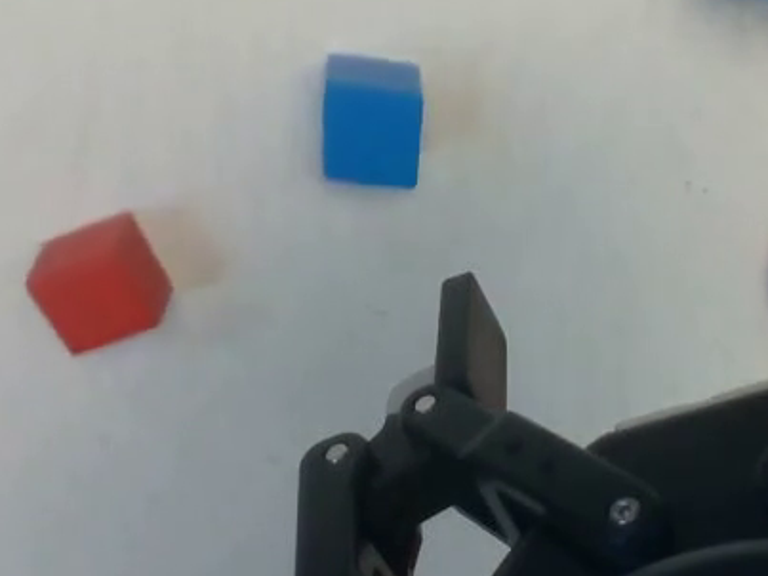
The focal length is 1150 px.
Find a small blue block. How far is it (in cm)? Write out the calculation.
Pixel: (372, 96)
Opposite edges: (367, 183), (376, 59)
Apparent size = √((376 - 367)² + (183 - 59)²) = 124 px
Physical size ≈ 3.8 cm
Depth = focal length × physical size / apparent size = 1150 × 3.8 / 124 = 35.2 cm
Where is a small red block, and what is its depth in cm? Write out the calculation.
Pixel: (98, 281)
Opposite edges: (41, 307), (156, 261)
Apparent size = √((156 - 41)² + (307 - 261)²) = 124 px
Physical size ≈ 3.8 cm
Depth = focal length × physical size / apparent size = 1150 × 3.8 / 124 = 35.2 cm
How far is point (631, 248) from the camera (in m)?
0.40
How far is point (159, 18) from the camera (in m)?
0.34
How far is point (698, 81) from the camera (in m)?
0.37
